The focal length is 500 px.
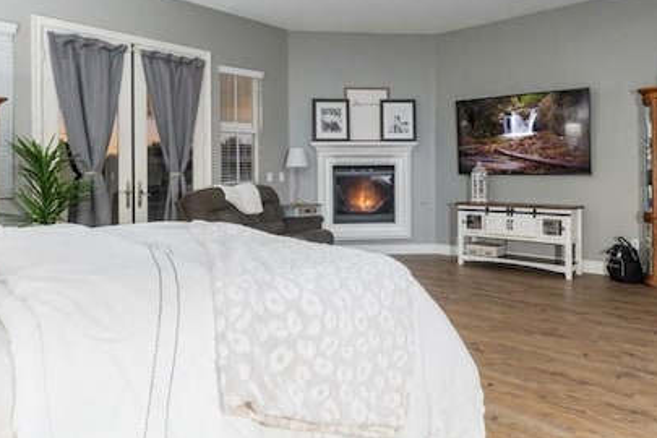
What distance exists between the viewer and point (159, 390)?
115 centimetres

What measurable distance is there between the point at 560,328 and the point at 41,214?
153 inches

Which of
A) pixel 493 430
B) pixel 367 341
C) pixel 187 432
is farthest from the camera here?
pixel 493 430

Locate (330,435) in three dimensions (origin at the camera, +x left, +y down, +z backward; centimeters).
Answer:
(-1, 58, -143)

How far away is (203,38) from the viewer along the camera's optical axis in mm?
5533

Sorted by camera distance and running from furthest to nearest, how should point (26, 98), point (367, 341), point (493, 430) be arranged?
point (26, 98) > point (493, 430) > point (367, 341)

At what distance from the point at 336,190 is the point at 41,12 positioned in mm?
3583

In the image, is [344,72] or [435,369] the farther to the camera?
[344,72]

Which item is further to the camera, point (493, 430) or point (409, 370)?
point (493, 430)

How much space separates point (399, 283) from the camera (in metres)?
1.64

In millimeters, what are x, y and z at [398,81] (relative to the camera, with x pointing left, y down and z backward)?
(-939, -1828, -6533)

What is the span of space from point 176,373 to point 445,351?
35.7 inches

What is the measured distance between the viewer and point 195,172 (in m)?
5.63

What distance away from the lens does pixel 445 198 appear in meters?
6.53

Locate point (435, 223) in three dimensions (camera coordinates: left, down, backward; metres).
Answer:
(-1.46, 0.05, -6.68)

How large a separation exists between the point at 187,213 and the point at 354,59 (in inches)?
121

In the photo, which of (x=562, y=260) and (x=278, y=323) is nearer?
(x=278, y=323)

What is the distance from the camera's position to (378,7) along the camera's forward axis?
5385mm

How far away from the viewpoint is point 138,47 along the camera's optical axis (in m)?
5.02

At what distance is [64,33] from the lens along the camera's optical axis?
14.9 ft

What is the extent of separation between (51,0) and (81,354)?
173 inches

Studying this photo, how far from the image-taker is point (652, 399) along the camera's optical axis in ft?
7.53

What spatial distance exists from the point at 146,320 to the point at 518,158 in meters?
5.26
